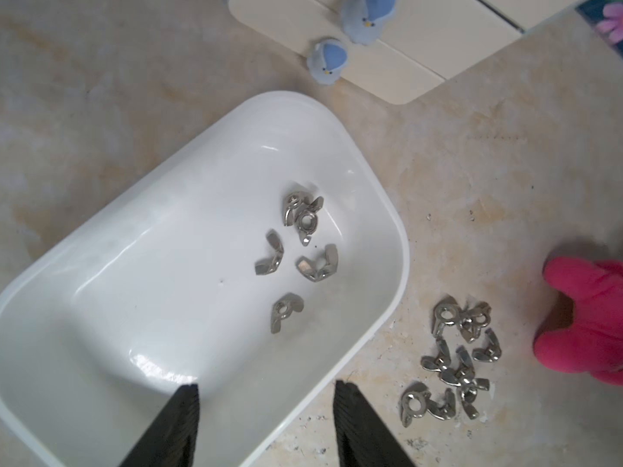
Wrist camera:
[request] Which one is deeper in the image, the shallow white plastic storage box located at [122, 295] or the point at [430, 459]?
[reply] The point at [430, 459].
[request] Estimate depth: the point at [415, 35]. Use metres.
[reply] 0.201 metres.
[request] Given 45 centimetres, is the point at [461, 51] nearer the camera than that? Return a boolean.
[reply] True
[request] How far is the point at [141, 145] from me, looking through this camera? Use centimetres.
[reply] 20.2 centimetres.
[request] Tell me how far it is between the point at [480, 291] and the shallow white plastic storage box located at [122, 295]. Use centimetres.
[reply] 33.7 centimetres.
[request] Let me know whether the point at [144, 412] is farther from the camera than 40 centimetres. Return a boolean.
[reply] False
